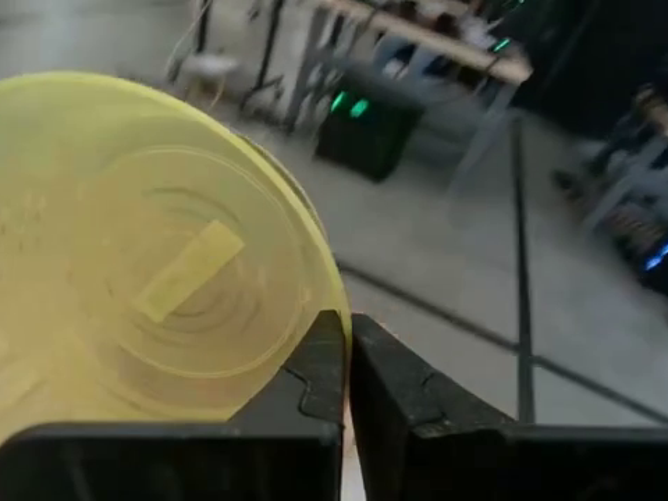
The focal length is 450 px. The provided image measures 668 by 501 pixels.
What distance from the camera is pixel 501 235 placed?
290.0 cm

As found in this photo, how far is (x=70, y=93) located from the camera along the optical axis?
4.26 inches

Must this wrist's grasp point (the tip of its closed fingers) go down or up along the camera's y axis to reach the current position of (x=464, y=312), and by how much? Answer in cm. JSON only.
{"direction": "down", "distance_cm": 27.3}

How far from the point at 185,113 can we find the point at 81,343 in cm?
8.2

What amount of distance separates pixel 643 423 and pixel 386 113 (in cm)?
201.3

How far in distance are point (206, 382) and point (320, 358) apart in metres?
0.072

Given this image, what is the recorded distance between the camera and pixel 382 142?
2838 mm

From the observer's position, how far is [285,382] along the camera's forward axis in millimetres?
69

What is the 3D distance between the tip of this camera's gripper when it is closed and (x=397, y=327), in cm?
186.4

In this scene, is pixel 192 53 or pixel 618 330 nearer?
pixel 618 330

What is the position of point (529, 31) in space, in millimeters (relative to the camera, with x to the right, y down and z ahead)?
(1281, -1445, 3031)

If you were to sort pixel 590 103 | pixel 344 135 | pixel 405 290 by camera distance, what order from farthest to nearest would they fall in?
1. pixel 590 103
2. pixel 344 135
3. pixel 405 290

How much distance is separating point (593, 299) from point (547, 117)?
10.452 ft

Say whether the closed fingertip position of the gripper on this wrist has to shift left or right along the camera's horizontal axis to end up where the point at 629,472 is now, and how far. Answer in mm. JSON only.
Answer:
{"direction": "right", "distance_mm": 19}

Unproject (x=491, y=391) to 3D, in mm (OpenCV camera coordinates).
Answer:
(624, 561, 1826)

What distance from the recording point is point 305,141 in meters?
3.069

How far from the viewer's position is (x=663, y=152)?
289.6 cm

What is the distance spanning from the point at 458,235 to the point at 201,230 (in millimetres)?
2711

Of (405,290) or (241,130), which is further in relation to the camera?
(241,130)

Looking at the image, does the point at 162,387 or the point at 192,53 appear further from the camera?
the point at 192,53

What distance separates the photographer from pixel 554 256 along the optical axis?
2.911 m

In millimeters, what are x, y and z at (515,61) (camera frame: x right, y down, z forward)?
(1038, -1084, 2643)

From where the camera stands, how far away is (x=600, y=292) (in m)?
2.732

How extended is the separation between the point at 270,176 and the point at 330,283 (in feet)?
0.096

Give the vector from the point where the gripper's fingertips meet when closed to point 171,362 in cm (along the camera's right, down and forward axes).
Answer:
(-5.4, 1.7, 2.8)

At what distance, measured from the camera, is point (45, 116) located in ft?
0.364

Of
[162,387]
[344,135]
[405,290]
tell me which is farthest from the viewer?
[344,135]
